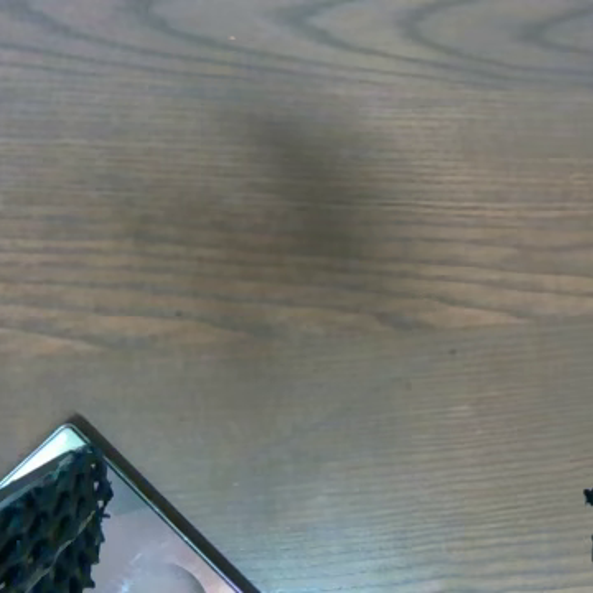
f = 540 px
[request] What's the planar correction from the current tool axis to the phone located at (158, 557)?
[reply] About 105 mm to the left and 169 mm down.
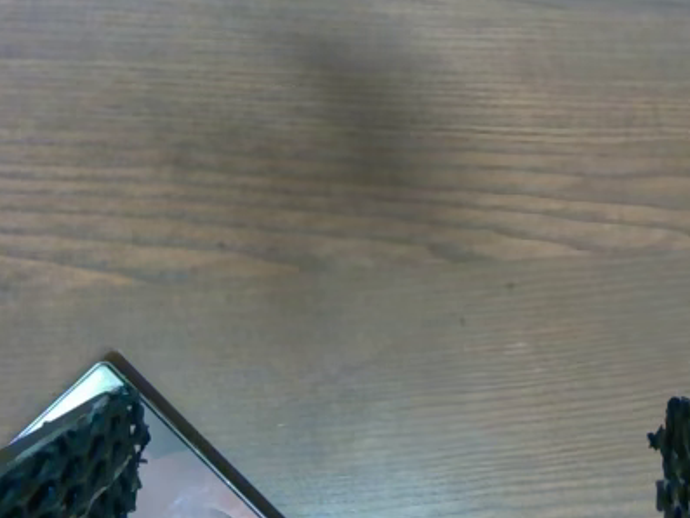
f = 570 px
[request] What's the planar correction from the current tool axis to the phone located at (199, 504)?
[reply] About 105 mm to the left and 169 mm down.
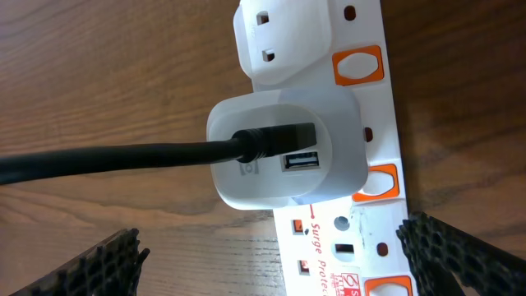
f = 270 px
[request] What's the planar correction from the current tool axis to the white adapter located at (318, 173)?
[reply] About 21 mm to the right and 21 mm up.
